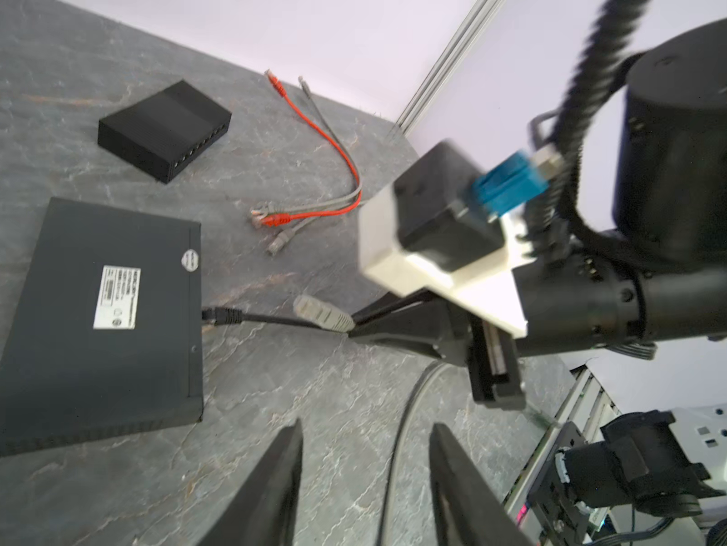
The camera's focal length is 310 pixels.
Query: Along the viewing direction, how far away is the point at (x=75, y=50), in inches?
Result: 13.4 inches
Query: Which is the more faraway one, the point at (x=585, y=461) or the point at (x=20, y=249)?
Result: the point at (x=585, y=461)
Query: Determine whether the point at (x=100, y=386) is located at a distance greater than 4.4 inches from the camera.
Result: yes
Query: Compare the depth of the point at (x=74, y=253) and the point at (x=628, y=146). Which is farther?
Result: the point at (x=74, y=253)
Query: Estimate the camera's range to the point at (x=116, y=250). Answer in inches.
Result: 9.0 inches
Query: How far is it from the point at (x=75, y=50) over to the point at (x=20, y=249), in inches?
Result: 10.4 inches
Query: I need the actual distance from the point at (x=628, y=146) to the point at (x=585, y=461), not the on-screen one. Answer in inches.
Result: 16.2 inches
